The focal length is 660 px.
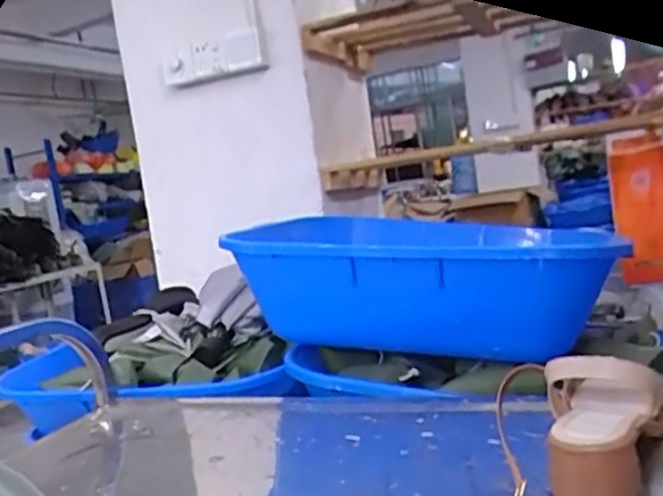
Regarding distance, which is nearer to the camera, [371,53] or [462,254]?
[462,254]

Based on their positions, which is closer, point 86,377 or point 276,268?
point 276,268

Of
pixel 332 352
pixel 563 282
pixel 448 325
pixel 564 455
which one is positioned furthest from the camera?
pixel 332 352

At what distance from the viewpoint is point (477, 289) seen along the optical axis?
88.2 centimetres

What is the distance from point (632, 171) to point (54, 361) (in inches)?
57.84

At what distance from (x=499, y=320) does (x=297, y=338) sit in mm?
313

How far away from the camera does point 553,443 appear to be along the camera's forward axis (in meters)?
0.519

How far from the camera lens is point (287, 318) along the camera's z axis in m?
1.012

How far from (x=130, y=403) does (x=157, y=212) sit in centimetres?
74.2

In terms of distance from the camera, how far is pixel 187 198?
5.466 ft

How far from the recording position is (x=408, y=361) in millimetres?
1004

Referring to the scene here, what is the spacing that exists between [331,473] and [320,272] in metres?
0.336

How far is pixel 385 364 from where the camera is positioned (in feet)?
3.328

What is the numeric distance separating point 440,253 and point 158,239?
1022 mm

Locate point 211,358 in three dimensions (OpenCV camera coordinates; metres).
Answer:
(-0.209, 0.192, 1.144)

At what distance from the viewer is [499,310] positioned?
0.892 metres

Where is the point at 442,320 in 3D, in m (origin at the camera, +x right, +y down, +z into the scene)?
(0.156, 0.102, 0.924)

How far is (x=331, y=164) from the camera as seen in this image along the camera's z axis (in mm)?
1607

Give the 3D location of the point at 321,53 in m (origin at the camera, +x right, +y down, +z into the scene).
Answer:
(-0.026, -0.495, 1.675)

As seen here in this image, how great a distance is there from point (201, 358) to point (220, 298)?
31.2cm

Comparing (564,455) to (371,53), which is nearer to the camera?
(564,455)

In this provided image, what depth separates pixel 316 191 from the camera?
151.1cm

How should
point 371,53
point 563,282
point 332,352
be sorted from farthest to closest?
point 371,53 > point 332,352 > point 563,282
